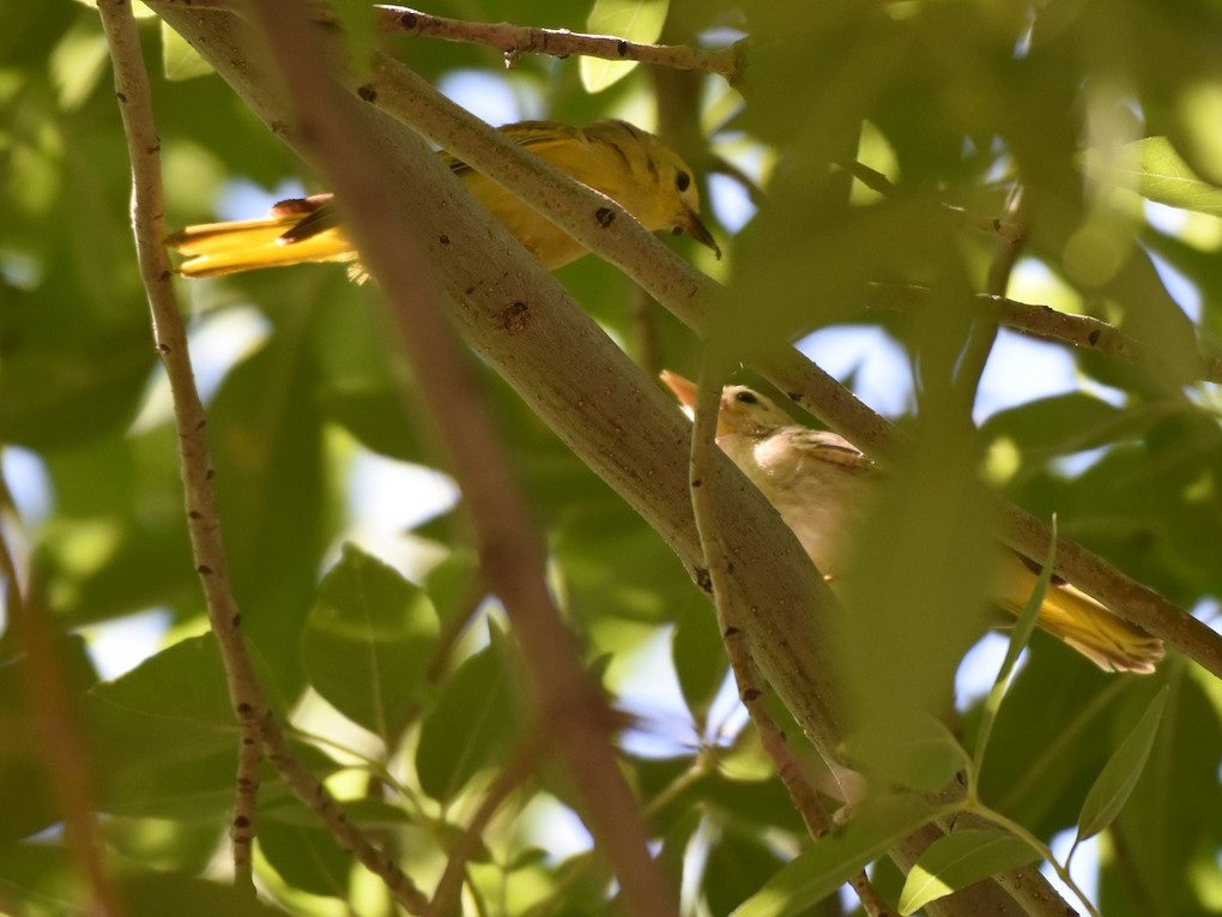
Depth to the spot at pixel [726, 492], please. 24 inches
Depth to the blurred leaf at [913, 608], please. 16 inches
Depth to the green leaf at [1203, 194], please. 21 inches
Depth to the spot at pixel [980, 76], please. 18 inches
